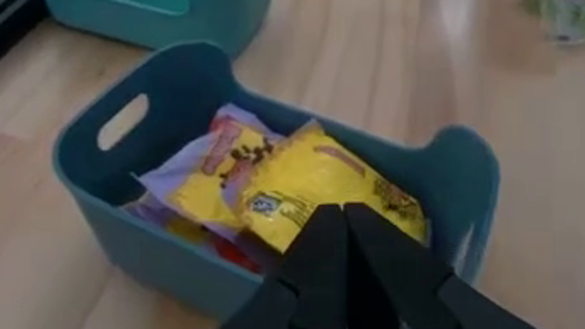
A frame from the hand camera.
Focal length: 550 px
the point at 541,292 or the point at 410,12 in front = The point at 541,292.
the point at 256,176 or the point at 575,11 in front = The point at 256,176.
the point at 128,57 or the point at 132,321 in front = The point at 132,321.
the point at 79,57 camera distance = 33 cm.
the point at 575,11 ↔ the point at 79,57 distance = 35 cm.
Euclidean distance the point at 128,57 to the point at 541,292 = 26 cm.
